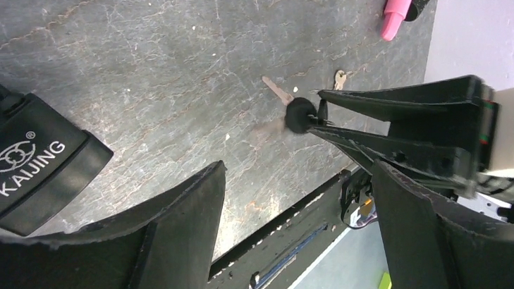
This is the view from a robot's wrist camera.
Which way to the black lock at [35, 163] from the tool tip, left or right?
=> left
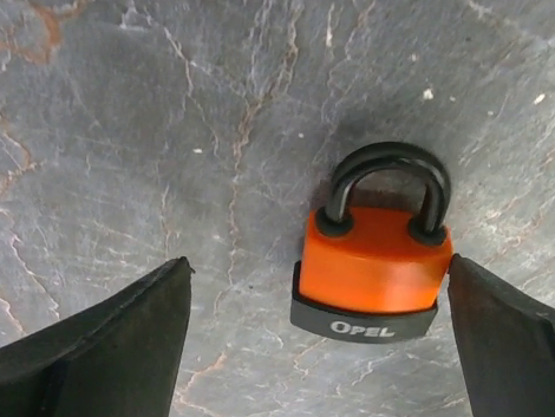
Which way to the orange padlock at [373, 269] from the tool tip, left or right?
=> right
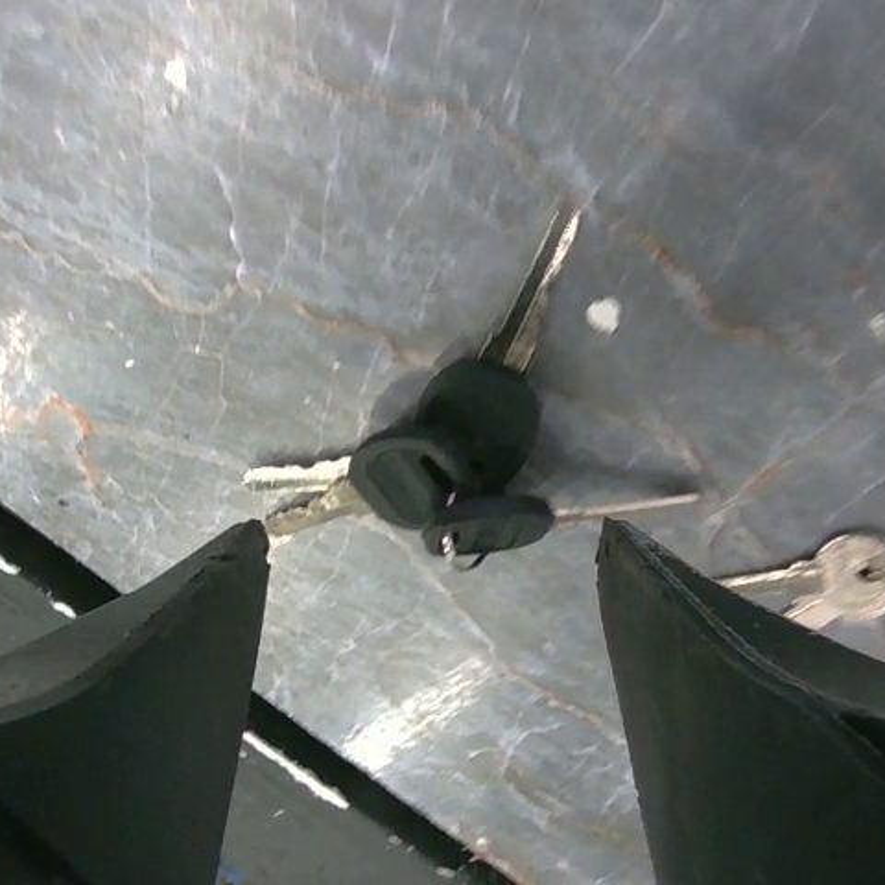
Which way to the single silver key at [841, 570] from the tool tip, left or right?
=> right
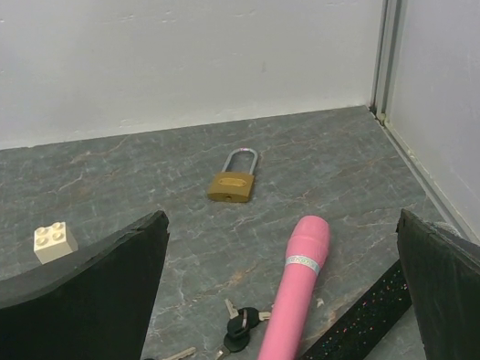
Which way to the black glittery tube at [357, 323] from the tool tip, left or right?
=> right
